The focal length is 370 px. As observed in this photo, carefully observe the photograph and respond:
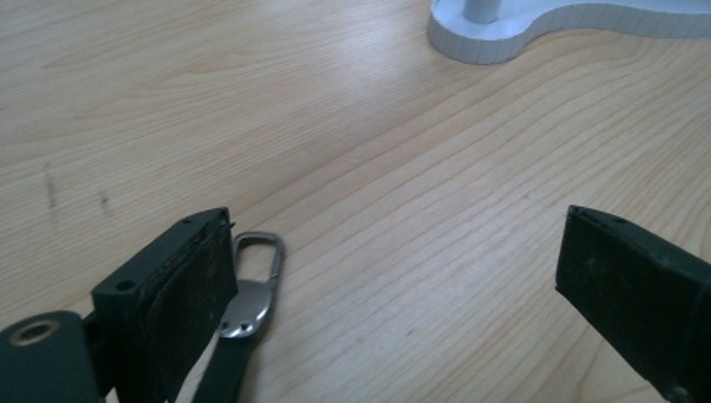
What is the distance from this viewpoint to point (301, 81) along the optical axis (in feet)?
0.67

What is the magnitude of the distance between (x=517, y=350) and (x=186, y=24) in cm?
25.8

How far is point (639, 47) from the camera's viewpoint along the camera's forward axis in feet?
0.70

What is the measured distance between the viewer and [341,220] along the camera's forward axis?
0.16 metres

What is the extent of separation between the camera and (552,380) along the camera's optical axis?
0.12 m

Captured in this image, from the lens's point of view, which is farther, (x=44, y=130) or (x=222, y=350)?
(x=44, y=130)

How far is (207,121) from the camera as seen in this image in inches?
7.40

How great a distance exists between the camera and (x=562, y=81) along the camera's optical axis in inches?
7.81

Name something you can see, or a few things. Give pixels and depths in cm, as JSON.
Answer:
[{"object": "silver carabiner clip", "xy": [257, 277], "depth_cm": 14.3}]

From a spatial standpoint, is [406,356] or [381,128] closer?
[406,356]

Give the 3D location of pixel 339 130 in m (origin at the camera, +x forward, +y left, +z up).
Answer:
(0.183, 0.008, 0.036)

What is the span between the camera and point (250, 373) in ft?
0.41

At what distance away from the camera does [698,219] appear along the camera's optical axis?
152 mm

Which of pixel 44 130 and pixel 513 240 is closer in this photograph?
pixel 513 240

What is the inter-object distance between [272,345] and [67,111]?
6.81 inches

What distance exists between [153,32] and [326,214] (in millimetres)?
178

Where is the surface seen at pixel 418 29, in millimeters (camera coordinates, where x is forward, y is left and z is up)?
(226, -39, 107)
